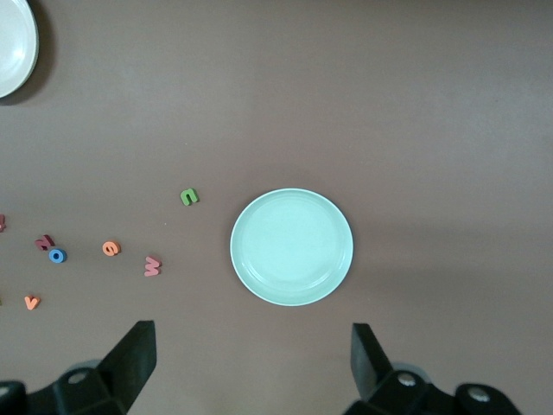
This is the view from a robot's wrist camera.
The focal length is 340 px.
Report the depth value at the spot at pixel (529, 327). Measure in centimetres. Roughly 57.5 centimetres.
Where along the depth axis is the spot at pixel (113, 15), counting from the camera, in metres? 0.509 metres, roughly.
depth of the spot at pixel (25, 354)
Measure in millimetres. Its depth is about 630 millimetres.
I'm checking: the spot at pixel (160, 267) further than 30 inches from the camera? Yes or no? no
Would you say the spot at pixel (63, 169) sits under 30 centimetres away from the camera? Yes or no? no
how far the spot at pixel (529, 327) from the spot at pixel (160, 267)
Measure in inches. That's roughly 25.6 inches.
